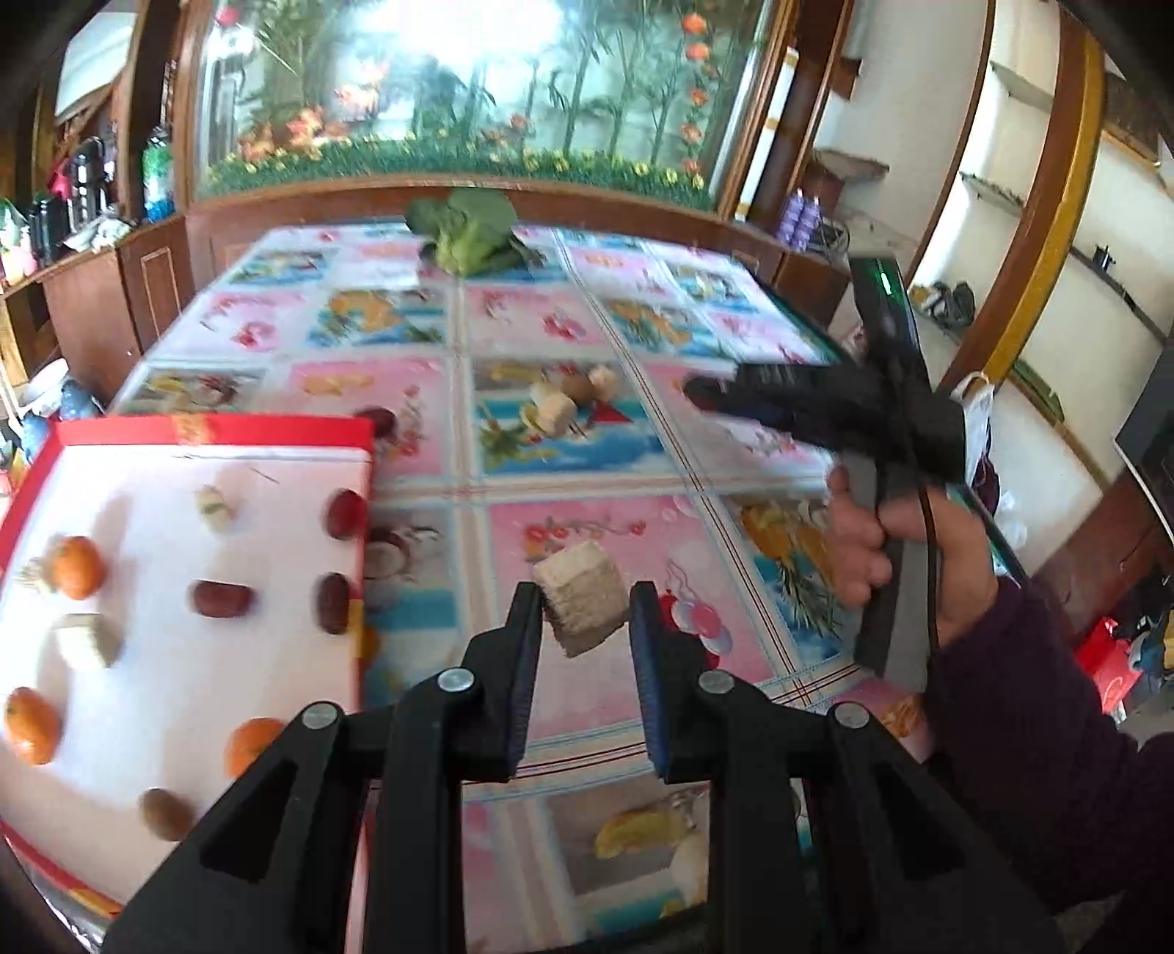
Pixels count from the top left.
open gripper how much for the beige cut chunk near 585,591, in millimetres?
Maybe 20 mm.

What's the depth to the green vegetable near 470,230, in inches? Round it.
Maybe 16 in.

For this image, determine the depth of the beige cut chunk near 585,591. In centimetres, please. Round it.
Roughly 11 cm from the viewpoint.

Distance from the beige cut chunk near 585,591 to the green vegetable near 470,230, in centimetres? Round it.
My estimate is 43 cm.

